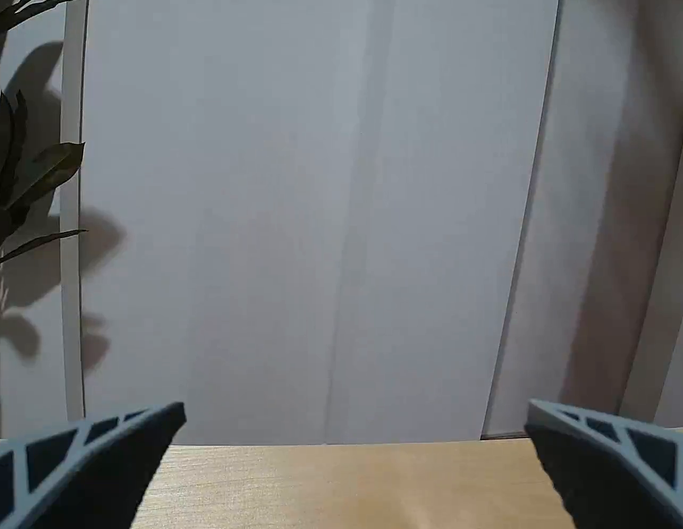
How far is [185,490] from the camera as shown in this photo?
17.55 inches

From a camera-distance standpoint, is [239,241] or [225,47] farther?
[239,241]

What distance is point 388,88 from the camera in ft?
4.51

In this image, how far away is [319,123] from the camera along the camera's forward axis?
1.52 metres

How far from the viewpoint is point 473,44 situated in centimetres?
139.3

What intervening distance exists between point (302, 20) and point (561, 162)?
1.00 metres

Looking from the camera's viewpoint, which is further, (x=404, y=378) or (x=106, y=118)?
(x=404, y=378)

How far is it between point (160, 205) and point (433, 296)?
84.6 centimetres

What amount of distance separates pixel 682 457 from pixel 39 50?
4.611ft

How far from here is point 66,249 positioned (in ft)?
4.34

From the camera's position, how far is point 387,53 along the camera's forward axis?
1.36 metres

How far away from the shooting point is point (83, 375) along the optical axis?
153.6 cm

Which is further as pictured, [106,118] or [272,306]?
[272,306]

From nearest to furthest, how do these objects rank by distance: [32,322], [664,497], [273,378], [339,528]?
[664,497], [339,528], [32,322], [273,378]

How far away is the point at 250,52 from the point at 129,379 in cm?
104.4

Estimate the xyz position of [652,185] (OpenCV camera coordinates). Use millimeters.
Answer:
(1202, -309, 1877)

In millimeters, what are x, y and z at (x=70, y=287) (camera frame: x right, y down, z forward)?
(-740, 62, 1384)

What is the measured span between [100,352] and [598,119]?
1841 millimetres

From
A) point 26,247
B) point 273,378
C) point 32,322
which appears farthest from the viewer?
point 273,378

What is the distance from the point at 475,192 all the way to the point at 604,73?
73.5cm

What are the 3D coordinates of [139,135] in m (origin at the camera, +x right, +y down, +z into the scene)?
(-0.562, -0.357, 1.417)

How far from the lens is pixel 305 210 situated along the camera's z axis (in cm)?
157.1

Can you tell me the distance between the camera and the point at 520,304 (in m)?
1.86
